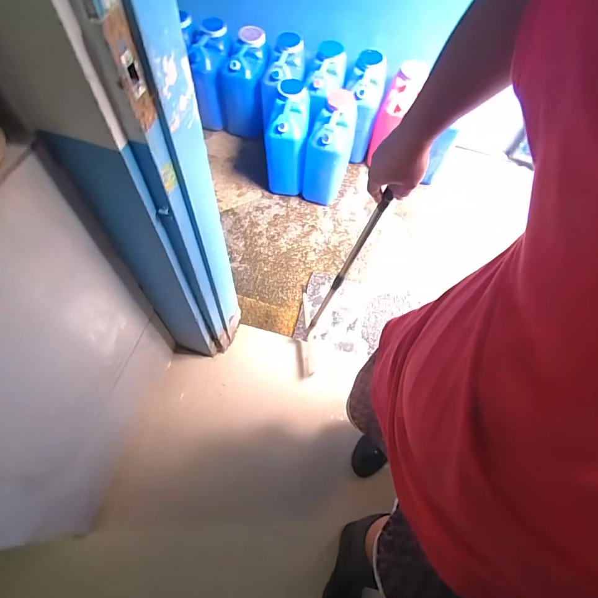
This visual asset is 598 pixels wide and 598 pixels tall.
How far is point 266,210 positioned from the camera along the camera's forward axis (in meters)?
1.865

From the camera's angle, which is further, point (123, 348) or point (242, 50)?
point (242, 50)

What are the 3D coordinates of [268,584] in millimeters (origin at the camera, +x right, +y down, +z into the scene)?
(-96, 912, 1184)

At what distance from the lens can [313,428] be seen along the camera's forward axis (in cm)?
127.5

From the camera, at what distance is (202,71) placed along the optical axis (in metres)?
1.752

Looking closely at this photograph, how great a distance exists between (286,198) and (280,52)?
0.721 meters

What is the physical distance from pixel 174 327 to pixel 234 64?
1.239m

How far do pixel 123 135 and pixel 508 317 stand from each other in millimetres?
538

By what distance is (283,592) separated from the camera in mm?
1175

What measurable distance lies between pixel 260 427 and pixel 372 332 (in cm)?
61.8

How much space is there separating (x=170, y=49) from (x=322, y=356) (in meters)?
1.015

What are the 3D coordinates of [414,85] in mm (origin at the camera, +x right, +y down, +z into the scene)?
(530, -979, 1698)

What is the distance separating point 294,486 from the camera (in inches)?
50.10

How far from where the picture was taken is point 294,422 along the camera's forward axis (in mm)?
1282

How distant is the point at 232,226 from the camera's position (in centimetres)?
181.6

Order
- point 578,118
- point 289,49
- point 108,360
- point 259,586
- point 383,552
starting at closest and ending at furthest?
point 578,118 < point 383,552 < point 108,360 < point 259,586 < point 289,49

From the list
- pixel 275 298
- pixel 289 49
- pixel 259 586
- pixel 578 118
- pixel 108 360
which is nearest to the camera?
pixel 578 118

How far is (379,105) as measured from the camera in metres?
1.755

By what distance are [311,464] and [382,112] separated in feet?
5.047

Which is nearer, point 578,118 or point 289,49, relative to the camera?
point 578,118

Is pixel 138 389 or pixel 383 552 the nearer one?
pixel 383 552

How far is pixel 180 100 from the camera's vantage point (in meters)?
0.577

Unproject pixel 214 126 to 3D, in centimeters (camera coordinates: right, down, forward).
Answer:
(-47.3, -96.1, 207.0)
